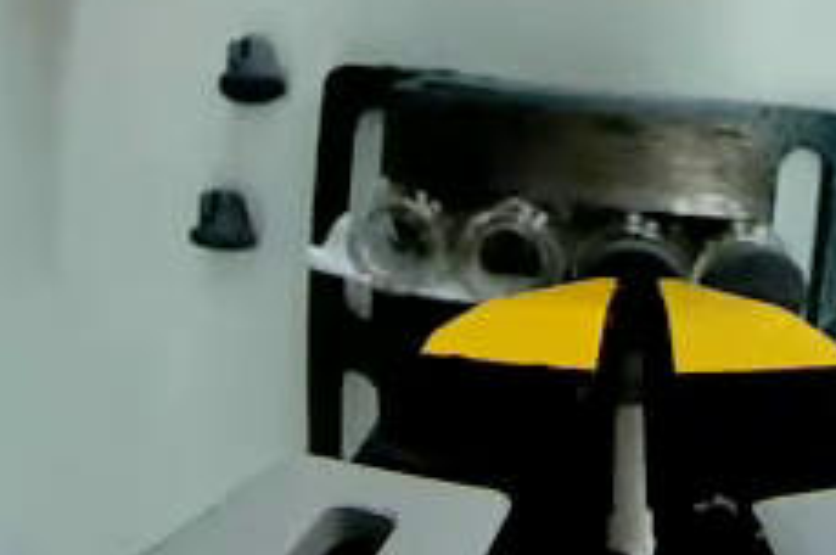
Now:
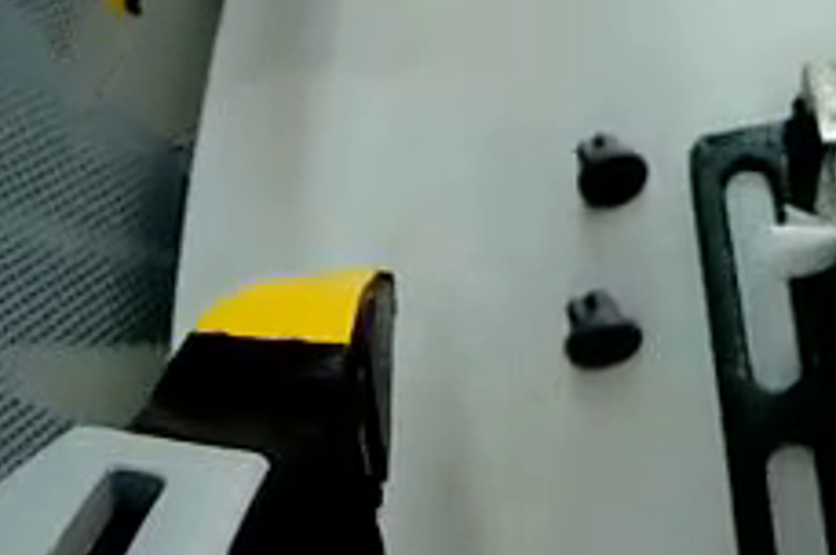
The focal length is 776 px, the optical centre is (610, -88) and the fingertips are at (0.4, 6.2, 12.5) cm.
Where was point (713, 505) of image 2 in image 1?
[290, 389]
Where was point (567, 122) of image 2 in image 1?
[237, 16]
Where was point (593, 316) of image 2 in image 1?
[210, 220]
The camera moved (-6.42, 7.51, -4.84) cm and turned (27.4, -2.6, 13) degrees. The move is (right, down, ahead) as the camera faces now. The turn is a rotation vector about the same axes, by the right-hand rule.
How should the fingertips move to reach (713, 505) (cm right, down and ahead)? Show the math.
Same point in image 1: (290, 389)
Lens distortion: too large to triangulate
Depth ≈ 13.7 cm
Right of the camera ≈ 2.3 cm
Down from the camera ≈ 13.4 cm
Offset = (right, down, depth) − fingertips = (2.3, 13.4, 13.7) − (0.4, 6.2, 12.5) = (1.9, 7.2, 1.2) cm
Between the fingers? no
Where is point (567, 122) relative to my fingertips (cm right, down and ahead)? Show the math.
Same point in image 1: (237, 16)
Lens distortion: large, but it mostly cancels out here
Without the rotation = (237, 16) rotated by (-27.4, 2.6, -13) degrees = (285, 551)
Disparity in y = 551 − 122 = 429 px
Pixels from centre = 551 − (-88) = 639 px
Depth = (focal length × move down − pixels from centre × move ahead) ÷ disparity = (776 × 7.51 − 639 × (-4.84)) ÷ 429 = (5827.76 − (-3092.76)) ÷ 429 = 8920.52 ÷ 429 = 20.8 cm
Right of the camera ≈ -1.2 cm
Down from the camera ≈ 5.8 cm
Offset = (right, down, depth) − fingertips = (-1.2, 5.8, 20.8) − (0.4, 6.2, 12.5) = (-1.6, -0.4, 8.3) cm
Between the fingers? no
